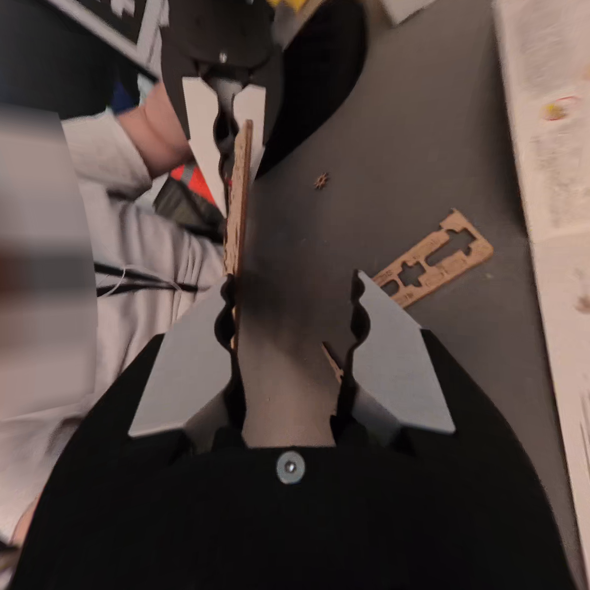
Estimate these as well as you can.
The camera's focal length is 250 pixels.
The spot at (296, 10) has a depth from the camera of 12.3 in.
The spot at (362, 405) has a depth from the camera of 2.7 in.
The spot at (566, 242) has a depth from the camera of 4.0 in.
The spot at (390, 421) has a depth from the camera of 2.5 in.
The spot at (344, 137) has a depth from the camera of 8.2 in.
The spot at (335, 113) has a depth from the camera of 8.8 in.
